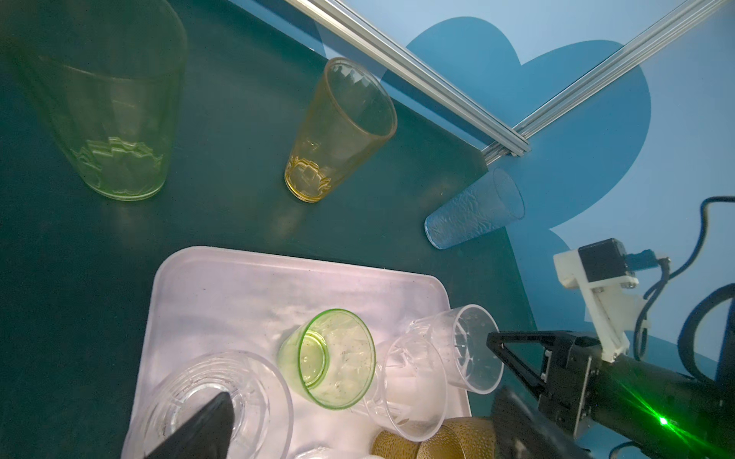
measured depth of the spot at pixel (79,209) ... 20.3 centimeters
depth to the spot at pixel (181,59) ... 14.5 centimeters
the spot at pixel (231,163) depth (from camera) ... 28.5 centimeters
